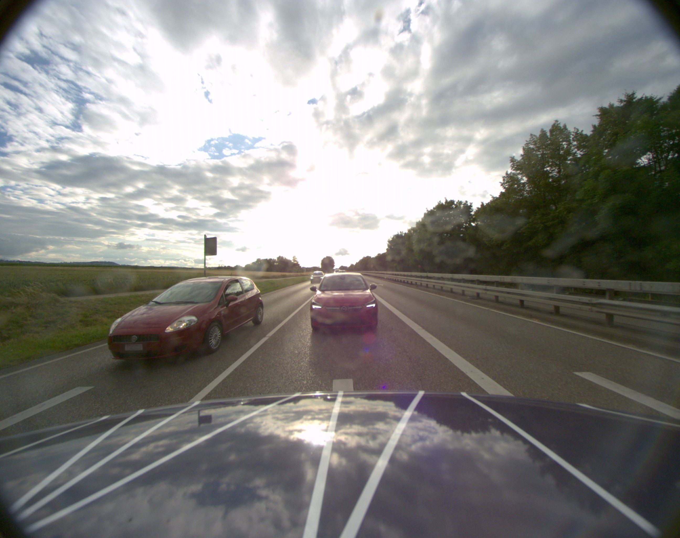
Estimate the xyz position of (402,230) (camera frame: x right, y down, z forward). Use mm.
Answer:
(18258, -12228, 71762)

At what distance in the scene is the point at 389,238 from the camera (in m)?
74.2

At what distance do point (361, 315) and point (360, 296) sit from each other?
0.77 metres

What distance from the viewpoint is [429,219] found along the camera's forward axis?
42.2m

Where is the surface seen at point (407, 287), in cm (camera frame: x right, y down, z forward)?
(542, 131, 1972)

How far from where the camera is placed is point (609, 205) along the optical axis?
1307cm

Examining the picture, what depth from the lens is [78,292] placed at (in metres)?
13.0

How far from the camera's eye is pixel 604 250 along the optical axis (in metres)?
16.1

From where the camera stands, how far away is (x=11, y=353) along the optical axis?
5.57 meters

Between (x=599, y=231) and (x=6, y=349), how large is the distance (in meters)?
26.3

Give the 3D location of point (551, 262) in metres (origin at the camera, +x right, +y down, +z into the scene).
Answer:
(19.36, -0.88, 22.05)

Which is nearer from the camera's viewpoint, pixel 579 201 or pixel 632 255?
pixel 632 255

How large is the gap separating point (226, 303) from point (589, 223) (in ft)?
72.0

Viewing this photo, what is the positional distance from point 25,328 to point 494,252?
32.8 m

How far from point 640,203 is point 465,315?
13010 millimetres

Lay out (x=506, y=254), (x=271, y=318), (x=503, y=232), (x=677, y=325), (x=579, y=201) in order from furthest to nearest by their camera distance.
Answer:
(x=506, y=254) → (x=503, y=232) → (x=579, y=201) → (x=271, y=318) → (x=677, y=325)

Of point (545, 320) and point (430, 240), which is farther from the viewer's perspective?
point (430, 240)

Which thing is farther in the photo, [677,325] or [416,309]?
[416,309]

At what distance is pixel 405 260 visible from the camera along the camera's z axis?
2667 inches

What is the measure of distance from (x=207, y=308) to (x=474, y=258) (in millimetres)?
39511

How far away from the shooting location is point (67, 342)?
636 cm

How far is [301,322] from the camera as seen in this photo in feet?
25.4

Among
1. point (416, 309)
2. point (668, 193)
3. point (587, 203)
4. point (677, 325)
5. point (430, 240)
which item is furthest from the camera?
point (430, 240)
